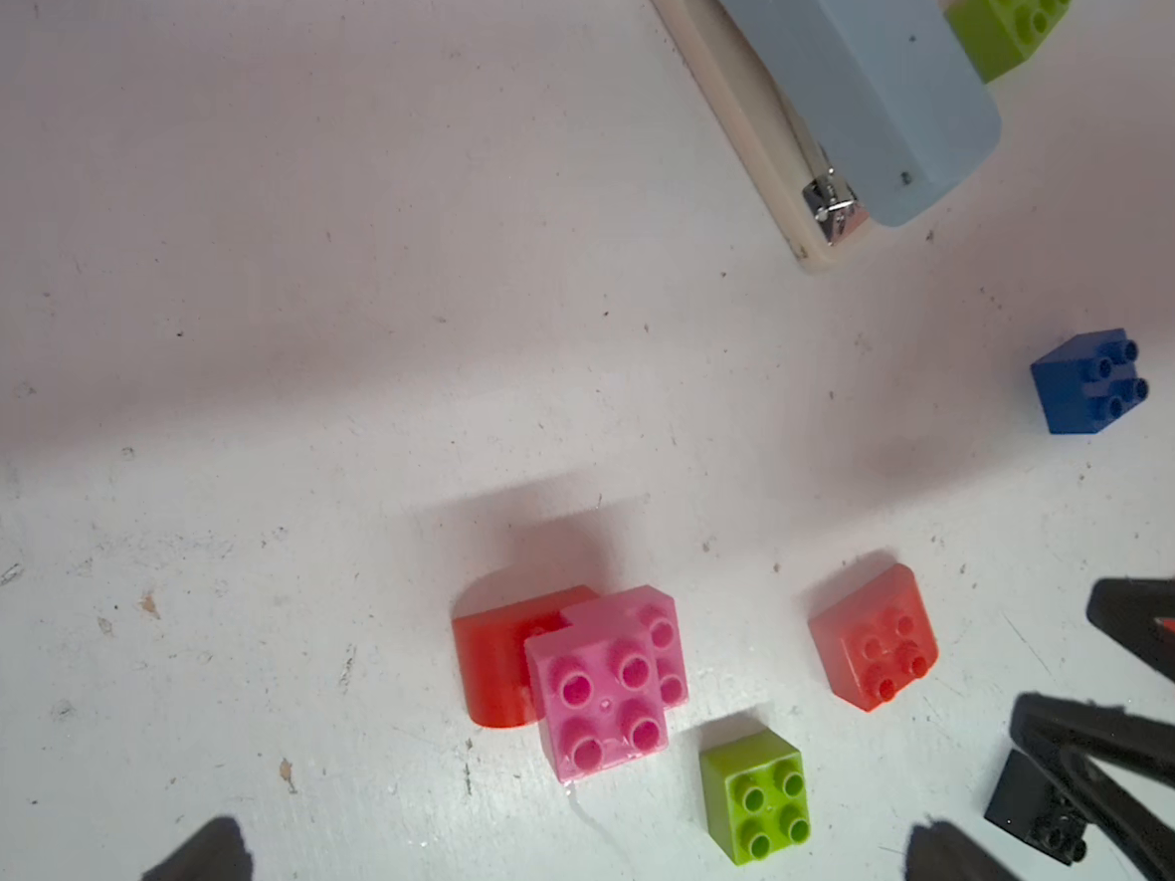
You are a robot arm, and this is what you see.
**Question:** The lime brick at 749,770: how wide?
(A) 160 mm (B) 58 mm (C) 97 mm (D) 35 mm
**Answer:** (D)

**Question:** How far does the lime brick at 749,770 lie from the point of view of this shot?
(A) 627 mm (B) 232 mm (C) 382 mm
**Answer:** (B)

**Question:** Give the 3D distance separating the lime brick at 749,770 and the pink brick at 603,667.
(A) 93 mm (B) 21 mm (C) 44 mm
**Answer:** (A)

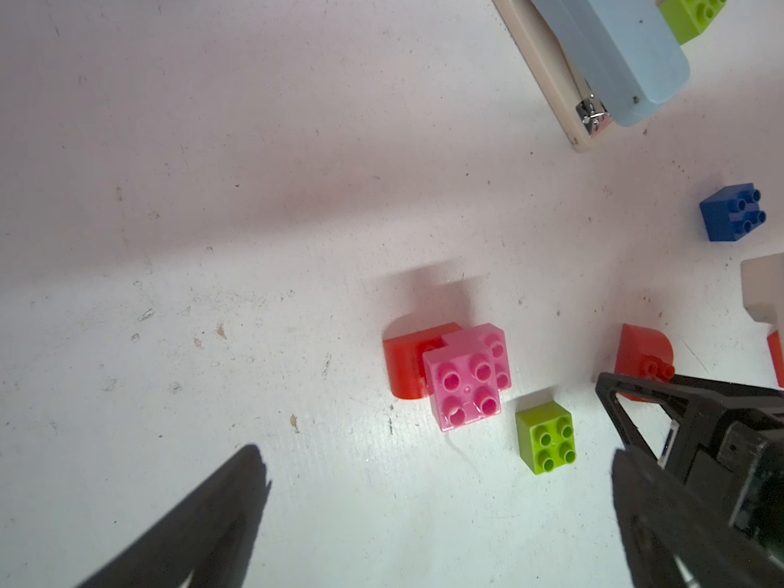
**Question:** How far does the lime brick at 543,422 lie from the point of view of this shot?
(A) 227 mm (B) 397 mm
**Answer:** (A)

